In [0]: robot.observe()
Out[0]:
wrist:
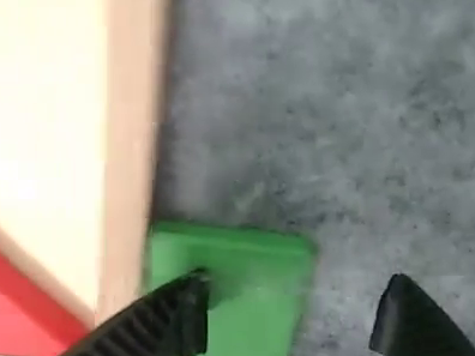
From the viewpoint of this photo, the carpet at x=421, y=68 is 11.2 centimeters away.
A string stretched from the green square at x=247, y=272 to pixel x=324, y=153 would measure 3.4 centimeters.
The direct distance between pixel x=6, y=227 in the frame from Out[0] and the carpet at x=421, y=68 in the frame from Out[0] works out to 9.8 centimeters.
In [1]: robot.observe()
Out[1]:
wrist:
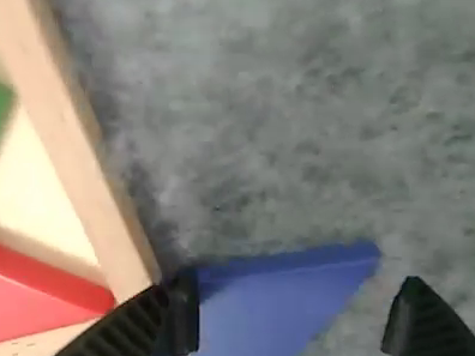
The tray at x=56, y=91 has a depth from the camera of 11.1 centimeters.
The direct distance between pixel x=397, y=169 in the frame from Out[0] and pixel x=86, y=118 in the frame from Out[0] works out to 6.8 centimeters.
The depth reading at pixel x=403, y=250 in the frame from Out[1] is 13.5 centimeters.
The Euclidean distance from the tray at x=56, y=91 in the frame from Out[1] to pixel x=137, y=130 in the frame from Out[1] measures 2.0 centimeters.
